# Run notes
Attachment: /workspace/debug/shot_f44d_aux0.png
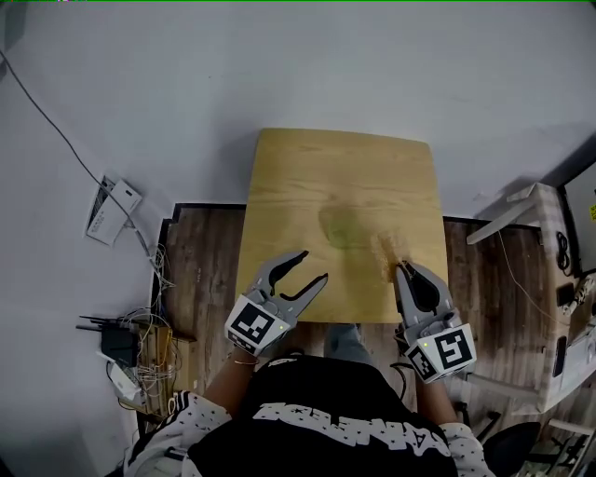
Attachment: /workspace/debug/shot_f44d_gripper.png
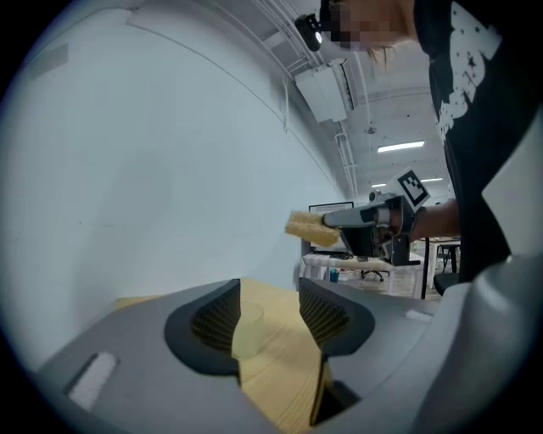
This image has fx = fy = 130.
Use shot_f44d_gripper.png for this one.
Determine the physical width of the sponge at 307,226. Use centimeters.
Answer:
4.7 cm
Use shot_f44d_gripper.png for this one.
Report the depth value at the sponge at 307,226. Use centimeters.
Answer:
19.8 cm
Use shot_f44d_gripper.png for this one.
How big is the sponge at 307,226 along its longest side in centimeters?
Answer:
8.4 cm
